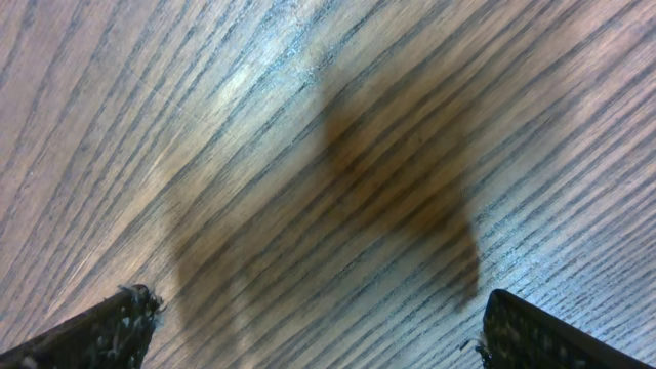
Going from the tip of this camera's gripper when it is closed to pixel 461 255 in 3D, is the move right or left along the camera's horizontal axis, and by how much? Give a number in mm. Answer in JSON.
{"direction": "right", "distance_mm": 41}

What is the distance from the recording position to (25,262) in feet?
0.39

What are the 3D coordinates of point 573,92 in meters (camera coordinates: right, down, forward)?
(0.064, -0.023, 0.085)

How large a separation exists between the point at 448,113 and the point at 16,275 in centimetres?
15.8

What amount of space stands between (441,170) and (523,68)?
33 millimetres

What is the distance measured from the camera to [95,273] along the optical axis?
0.12m

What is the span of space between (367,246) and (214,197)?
0.05 metres

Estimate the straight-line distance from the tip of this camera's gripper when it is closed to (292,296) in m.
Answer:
0.02

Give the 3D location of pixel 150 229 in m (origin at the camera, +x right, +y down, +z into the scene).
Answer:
(-0.058, 0.015, 0.109)

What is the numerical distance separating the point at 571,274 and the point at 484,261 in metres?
0.03

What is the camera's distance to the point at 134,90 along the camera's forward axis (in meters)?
0.10

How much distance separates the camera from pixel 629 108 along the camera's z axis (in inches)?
3.34

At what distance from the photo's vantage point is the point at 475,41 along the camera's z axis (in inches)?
3.32

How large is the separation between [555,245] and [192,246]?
4.40 inches

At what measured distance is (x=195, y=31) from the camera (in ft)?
0.30

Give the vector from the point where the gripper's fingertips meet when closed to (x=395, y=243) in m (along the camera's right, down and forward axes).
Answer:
(0.021, -0.016, 0.007)

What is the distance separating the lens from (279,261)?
10.7cm

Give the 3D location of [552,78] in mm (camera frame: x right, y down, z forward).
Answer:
(59, -27, 85)

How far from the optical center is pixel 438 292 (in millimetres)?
104

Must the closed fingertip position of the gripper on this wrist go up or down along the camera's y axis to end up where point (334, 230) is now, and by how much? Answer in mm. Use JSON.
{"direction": "up", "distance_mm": 20}

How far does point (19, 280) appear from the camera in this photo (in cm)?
12.1

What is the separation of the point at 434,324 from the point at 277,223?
0.06 meters
